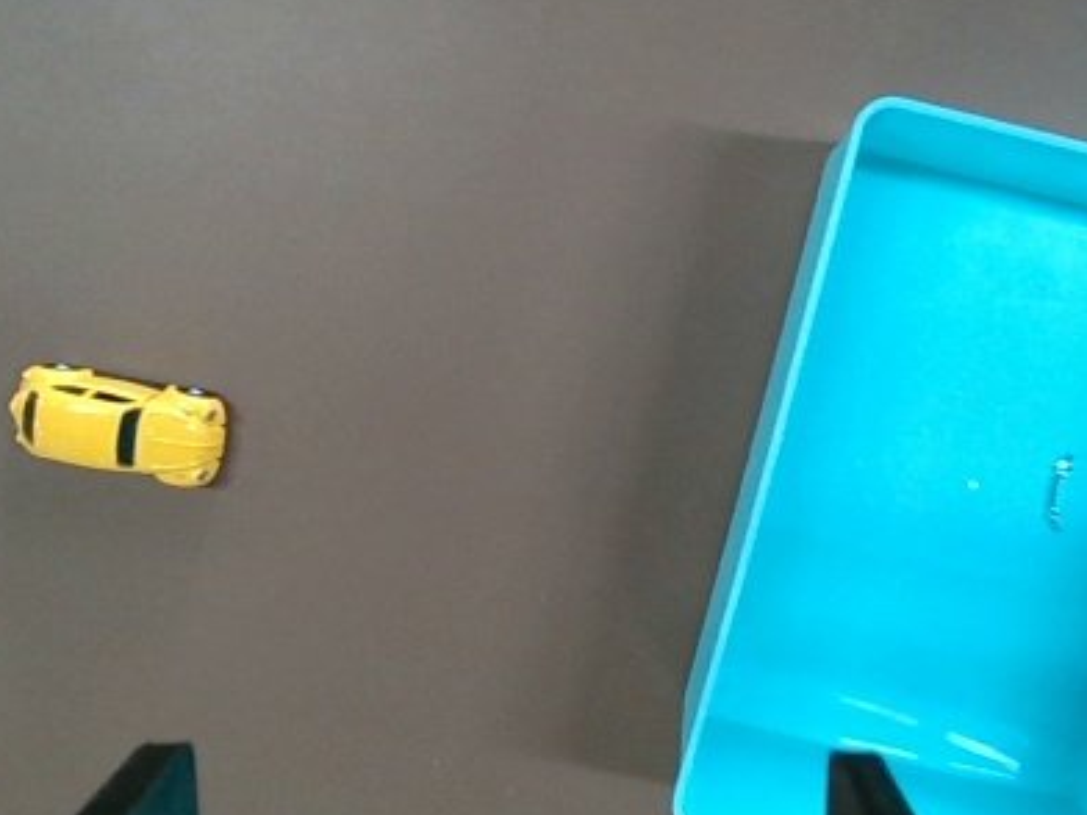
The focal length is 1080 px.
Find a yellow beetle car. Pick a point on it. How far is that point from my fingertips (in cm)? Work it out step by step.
Where the fingertips would meet: at (520, 774), depth ~ 16.4 cm
Yellow beetle car: at (90, 419), depth ~ 51.2 cm
Forward = object depth - fingertip depth = 51.2 - 16.4 = 34.8 cm
Right of the fingertips ~ -22.9 cm
Down from the fingertips ~ -4.3 cm
Total distance = sqrt(forward**2 + right**2 + down**2) = sqrt(34.8**2 + (-22.9)**2 + (-4.3)**2) = 41.9 cm
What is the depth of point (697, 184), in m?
0.53
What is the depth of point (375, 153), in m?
0.53
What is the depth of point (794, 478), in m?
0.54
